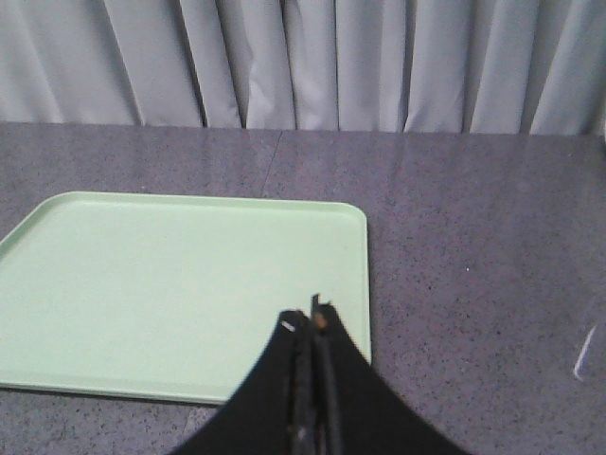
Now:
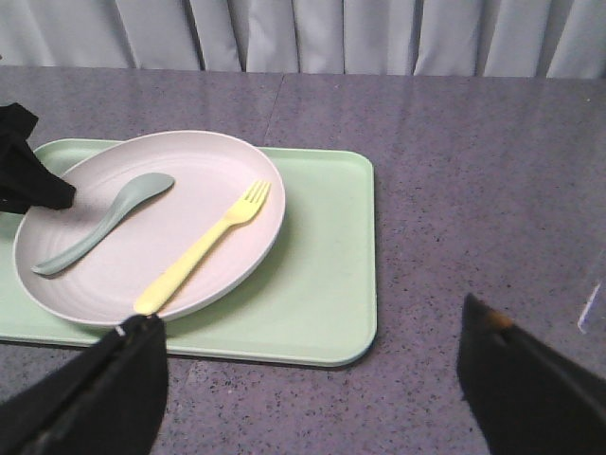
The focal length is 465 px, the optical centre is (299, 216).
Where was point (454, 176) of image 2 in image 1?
[443, 227]
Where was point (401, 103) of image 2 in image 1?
[392, 158]
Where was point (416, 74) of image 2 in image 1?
[406, 131]
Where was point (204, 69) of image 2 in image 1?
[206, 126]
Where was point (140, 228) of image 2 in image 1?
[142, 277]
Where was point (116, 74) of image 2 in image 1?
[123, 130]
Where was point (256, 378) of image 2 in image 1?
hidden
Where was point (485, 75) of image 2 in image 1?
[471, 132]
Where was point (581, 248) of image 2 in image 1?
[568, 296]
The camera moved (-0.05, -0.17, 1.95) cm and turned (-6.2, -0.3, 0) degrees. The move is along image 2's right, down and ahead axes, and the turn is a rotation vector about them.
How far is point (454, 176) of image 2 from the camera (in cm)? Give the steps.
In image 1: (443, 227)
Lens distortion: small
Corrected for the turn = (443, 227) rotated by (6.2, 0.3, 0) degrees = (446, 177)
Shift in x = 446 - 454 = -8 px, too small to triangulate
Estimated depth ~ 48.9 cm
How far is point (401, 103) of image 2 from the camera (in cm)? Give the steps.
In image 1: (392, 158)
Lens distortion: small
Corrected for the turn = (392, 158) rotated by (6.2, 0.3, 0) degrees = (396, 106)
Shift in x = 396 - 401 = -5 px, too small to triangulate
Estimated depth ~ 61.7 cm
